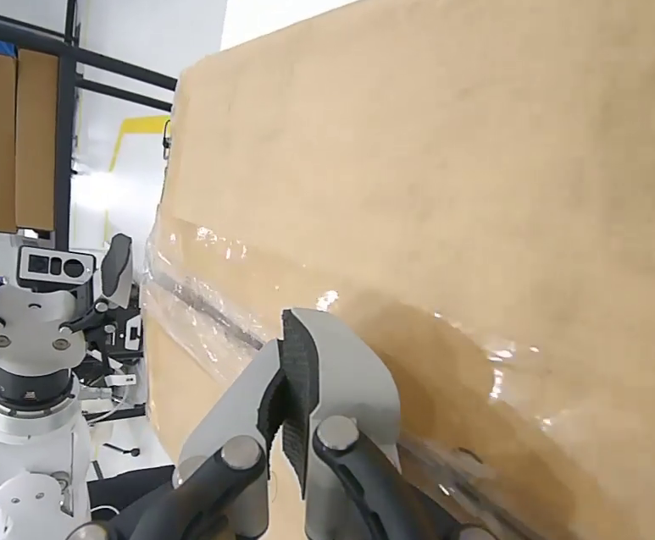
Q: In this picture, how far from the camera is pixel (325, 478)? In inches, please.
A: Maybe 3.0 in.
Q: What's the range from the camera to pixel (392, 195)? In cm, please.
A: About 13.1 cm from the camera.
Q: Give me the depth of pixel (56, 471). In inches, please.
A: The camera is 12.8 in from pixel (56, 471).
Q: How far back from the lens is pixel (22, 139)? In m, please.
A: Close to 0.669 m.
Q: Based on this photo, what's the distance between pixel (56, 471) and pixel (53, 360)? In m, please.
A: Best guess: 0.122 m.
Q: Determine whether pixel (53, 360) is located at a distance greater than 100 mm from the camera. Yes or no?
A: Yes
